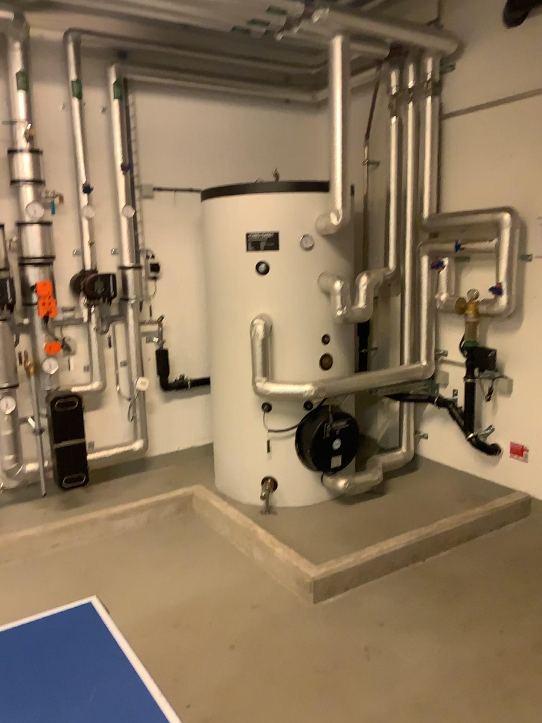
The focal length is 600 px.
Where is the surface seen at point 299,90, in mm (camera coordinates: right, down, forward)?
(231, -2066, 4715)

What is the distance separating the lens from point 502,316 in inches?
138

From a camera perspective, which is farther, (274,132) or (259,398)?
(274,132)

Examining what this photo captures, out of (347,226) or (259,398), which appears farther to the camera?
(347,226)

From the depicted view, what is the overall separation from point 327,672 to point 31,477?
8.20 feet

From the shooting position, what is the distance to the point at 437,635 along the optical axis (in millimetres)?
2475

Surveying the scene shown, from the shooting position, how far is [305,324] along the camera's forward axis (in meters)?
3.58

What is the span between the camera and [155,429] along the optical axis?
444cm

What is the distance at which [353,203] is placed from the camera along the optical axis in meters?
4.49

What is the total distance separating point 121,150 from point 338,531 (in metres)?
2.80

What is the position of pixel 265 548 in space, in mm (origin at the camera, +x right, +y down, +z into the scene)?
(-23, 1005, 3105)

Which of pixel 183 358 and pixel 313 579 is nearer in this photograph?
pixel 313 579

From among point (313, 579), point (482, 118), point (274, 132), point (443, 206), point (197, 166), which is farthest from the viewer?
point (274, 132)

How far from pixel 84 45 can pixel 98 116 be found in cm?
41

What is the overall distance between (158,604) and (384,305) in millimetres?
2451

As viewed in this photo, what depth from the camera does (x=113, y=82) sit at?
3895 mm

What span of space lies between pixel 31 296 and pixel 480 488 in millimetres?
3087

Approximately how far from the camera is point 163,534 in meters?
3.41

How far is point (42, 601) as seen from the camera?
280 cm

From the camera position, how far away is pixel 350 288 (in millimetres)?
3621

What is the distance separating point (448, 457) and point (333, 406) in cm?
88

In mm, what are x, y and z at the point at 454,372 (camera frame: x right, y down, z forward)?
(1210, 126, 3934)

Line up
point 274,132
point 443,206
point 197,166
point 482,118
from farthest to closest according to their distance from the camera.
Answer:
point 274,132
point 197,166
point 443,206
point 482,118
